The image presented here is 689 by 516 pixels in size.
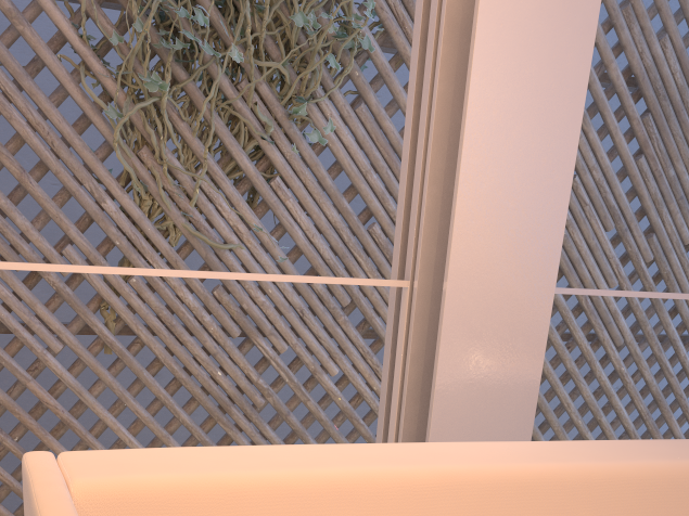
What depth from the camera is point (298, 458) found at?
75cm

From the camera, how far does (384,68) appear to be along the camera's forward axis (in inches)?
114

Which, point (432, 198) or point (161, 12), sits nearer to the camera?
point (432, 198)

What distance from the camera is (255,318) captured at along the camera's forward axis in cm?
273

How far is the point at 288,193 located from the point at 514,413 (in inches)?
65.4

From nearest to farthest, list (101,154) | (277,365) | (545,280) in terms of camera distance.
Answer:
(545,280)
(101,154)
(277,365)

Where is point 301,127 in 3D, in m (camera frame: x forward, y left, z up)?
(2.85, 0.13, 0.33)

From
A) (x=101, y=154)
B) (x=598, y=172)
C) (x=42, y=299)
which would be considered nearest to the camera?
(x=101, y=154)

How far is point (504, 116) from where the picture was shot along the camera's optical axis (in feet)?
3.82

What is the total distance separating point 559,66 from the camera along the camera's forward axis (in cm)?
119

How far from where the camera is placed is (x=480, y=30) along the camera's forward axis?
1148 millimetres

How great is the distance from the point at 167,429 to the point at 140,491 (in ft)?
6.81

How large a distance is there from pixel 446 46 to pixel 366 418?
6.22ft

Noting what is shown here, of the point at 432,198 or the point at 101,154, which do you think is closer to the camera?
the point at 432,198

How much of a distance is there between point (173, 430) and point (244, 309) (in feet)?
1.32

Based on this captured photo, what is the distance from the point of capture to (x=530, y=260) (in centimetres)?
118

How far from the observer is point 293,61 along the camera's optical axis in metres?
2.79

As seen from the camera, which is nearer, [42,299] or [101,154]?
[101,154]

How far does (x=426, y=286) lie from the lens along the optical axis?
122 centimetres

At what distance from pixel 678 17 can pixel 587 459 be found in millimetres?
2886

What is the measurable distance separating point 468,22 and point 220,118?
152cm

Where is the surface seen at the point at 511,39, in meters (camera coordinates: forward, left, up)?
(1.16, -0.18, 0.21)

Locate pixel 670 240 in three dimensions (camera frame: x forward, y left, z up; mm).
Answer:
(3463, -1118, 36)
